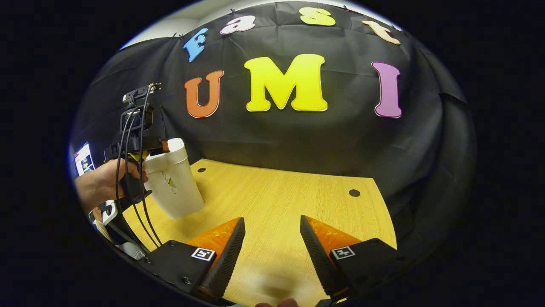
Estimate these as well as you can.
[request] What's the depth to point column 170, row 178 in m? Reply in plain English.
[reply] Around 0.335 m.
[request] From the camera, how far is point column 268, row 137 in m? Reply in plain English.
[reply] Estimated at 0.615 m.
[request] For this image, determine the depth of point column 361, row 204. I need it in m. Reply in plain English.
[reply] It's roughly 0.443 m from the lens.
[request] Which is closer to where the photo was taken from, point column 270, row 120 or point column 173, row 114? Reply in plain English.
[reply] It looks like point column 270, row 120 is nearer.
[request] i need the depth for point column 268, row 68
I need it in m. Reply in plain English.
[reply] The camera is 0.450 m from point column 268, row 68.
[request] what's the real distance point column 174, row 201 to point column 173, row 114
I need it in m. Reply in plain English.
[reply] Around 0.725 m, point to point.
